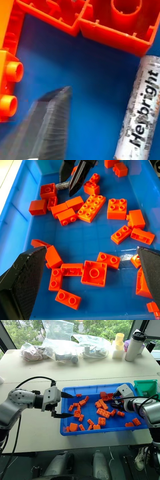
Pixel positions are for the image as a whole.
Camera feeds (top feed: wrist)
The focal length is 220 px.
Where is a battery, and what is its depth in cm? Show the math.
Location: (142, 111)
Edges: (127, 108), (157, 116)
Size in the image = sqrt((157 - 127)^2 + (116 - 108)^2) = 31 px
Real size: about 1.4 cm
Distance from the camera = focal length * real size / size in the image = 220 * 1.4 / 31 = 9.9 cm
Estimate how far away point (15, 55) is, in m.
0.115
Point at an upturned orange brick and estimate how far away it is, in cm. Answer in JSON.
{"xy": [124, 5], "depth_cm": 10.8}
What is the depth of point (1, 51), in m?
0.099
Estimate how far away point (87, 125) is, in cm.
11.0
